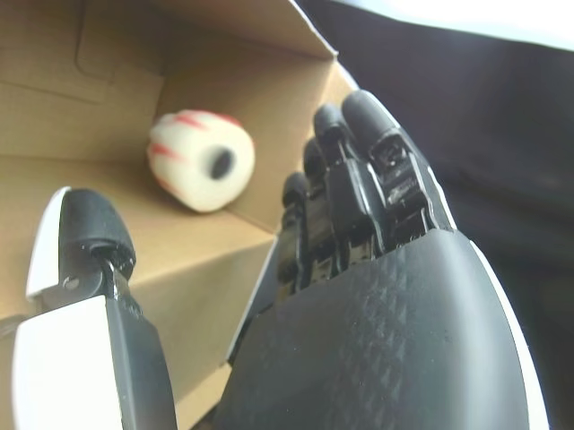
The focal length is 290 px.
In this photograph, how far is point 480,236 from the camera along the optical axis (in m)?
0.703
